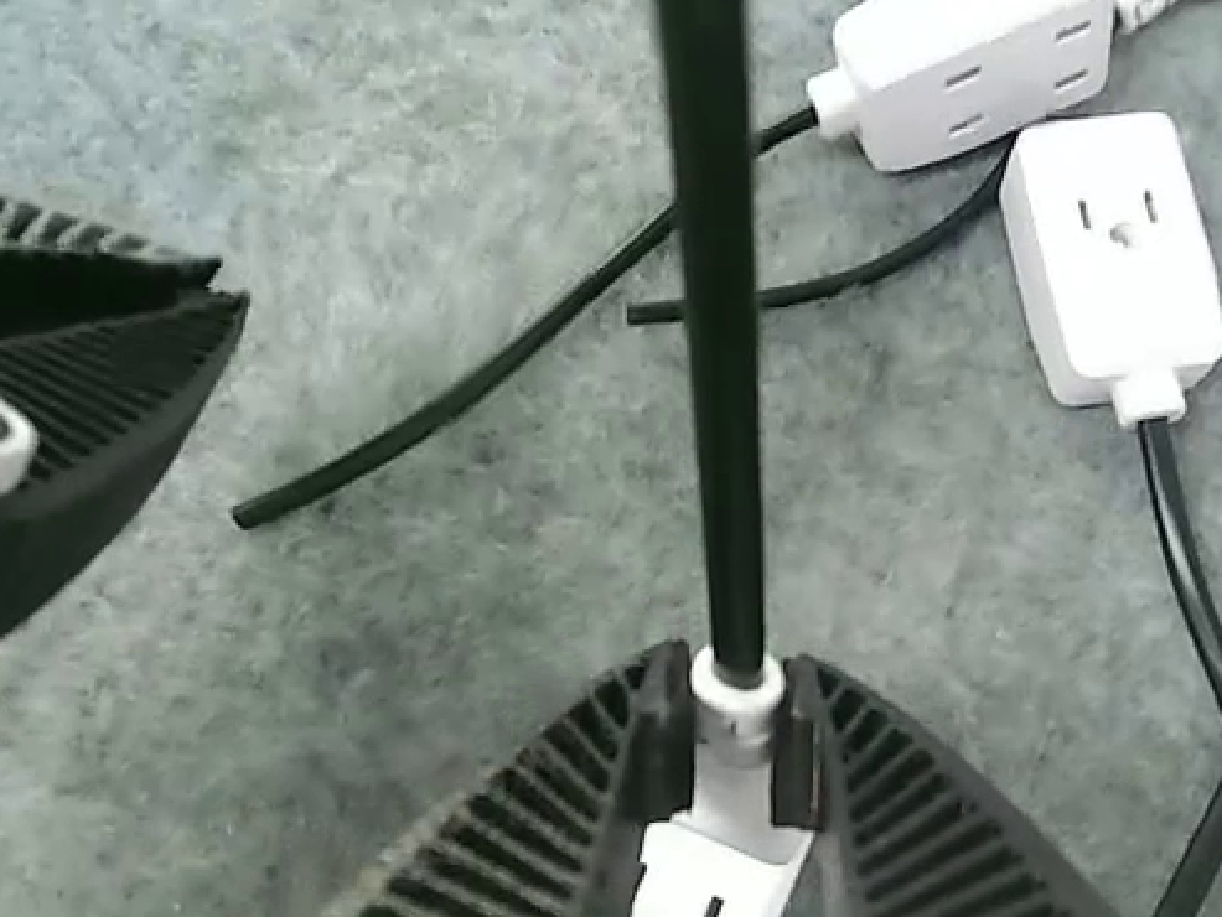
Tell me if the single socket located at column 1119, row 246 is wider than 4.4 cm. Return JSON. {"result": false}
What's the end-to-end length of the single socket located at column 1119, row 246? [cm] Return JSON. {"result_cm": 5.7}
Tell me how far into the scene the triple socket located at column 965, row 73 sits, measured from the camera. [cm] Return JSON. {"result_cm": 20.4}
